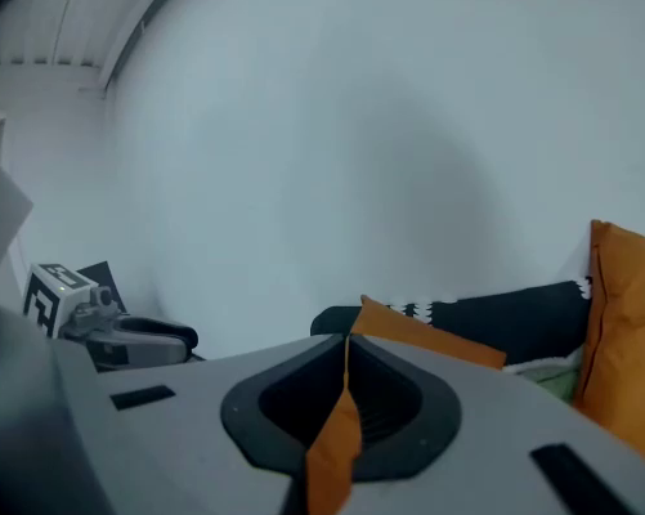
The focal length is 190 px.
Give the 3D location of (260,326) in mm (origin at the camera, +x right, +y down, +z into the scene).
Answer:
(-277, 305, 845)

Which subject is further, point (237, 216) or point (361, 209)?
point (237, 216)

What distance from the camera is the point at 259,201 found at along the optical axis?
0.61 m

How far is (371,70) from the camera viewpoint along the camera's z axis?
0.34m

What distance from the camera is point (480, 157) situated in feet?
1.03

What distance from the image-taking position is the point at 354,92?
380 mm

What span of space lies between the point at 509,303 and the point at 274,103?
0.85m

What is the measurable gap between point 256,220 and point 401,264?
1.569 feet

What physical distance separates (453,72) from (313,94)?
1.174ft

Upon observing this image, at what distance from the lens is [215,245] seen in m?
0.79

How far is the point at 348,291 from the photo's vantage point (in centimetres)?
58.2

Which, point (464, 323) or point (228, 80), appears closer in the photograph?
point (464, 323)

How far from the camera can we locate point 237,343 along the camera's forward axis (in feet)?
3.30

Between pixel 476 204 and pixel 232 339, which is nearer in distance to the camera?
pixel 476 204

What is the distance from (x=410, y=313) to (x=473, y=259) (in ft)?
0.70

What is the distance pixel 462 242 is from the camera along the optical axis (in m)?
0.40

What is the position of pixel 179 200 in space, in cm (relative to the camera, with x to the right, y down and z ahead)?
(-68.8, -25.7, 81.9)

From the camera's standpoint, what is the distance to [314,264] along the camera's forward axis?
1.971 ft

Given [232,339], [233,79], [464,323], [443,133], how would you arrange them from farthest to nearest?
[232,339], [233,79], [464,323], [443,133]

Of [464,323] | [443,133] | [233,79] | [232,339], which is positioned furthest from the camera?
[232,339]

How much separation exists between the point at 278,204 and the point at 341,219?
20.8 centimetres

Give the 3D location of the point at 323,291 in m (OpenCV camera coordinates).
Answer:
(0.003, 0.109, 0.621)

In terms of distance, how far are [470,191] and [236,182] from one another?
0.70m
